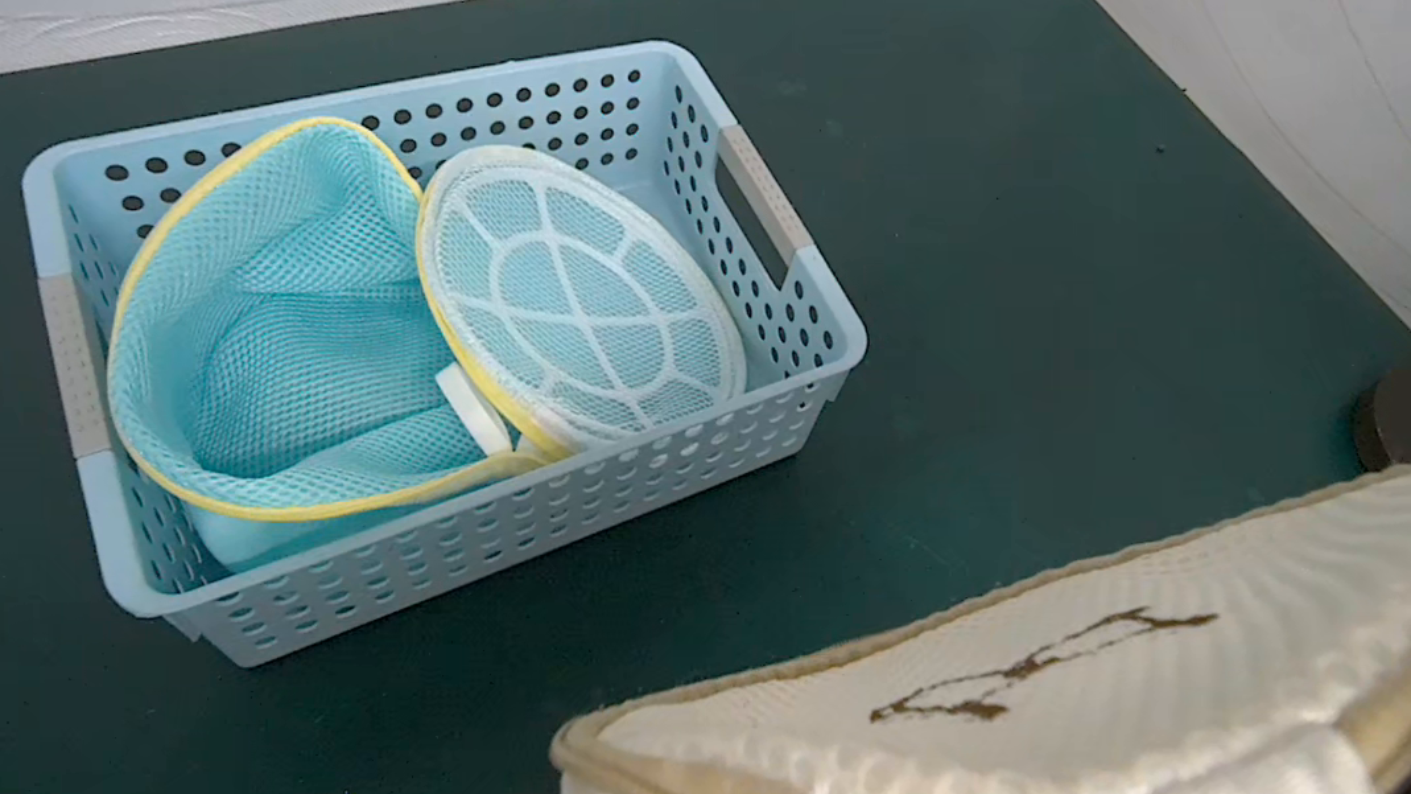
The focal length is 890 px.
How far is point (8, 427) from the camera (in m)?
0.388
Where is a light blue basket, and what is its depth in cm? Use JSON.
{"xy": [628, 107], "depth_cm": 47.9}
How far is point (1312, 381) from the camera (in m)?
0.559
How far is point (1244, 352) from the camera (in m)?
0.559
